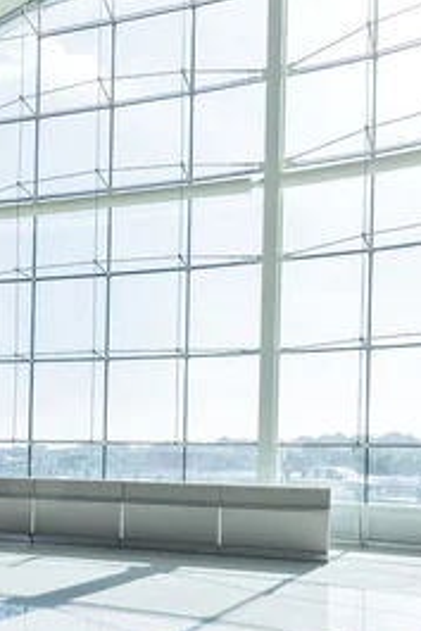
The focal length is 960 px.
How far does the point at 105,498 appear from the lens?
1422cm

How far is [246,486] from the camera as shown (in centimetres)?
1338

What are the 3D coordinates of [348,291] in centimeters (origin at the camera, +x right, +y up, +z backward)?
(217, 33, -1575)

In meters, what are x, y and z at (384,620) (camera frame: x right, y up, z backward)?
(1.48, -2.57, -7.99)

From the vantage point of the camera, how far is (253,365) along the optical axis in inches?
627

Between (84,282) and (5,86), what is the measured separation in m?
4.41

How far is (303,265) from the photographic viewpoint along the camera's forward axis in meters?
16.0

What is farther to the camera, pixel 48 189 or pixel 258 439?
pixel 48 189

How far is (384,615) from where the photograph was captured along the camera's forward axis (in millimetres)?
8254

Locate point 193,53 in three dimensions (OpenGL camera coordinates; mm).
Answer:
(-341, 4514, -17735)

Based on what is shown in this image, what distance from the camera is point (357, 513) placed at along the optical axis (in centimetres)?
1506

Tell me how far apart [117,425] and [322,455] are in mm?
3669

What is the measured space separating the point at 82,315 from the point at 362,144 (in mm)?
5556

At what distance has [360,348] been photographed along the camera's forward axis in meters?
15.5

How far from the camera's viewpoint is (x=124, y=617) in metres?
7.73

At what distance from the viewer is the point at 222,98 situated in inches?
682

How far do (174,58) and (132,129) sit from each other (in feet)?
4.63

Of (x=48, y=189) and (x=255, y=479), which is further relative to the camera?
(x=48, y=189)

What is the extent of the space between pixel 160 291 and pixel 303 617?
961 cm

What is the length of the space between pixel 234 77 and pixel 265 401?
578 cm
